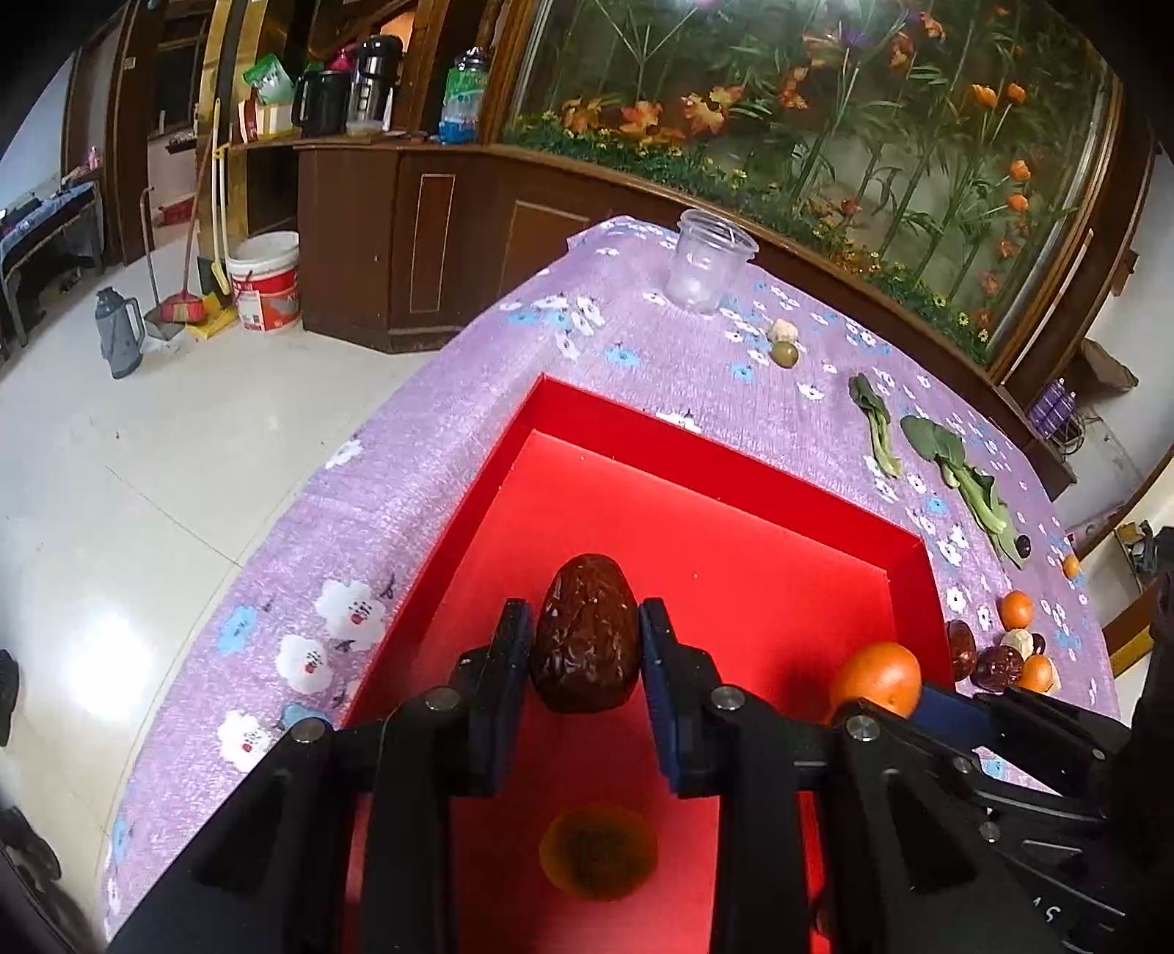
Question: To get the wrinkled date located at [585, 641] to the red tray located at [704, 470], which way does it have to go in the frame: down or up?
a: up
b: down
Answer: a

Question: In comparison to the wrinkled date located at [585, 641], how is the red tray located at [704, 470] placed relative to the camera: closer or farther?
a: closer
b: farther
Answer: b

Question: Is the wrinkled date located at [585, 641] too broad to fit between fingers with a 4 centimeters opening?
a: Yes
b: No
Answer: b

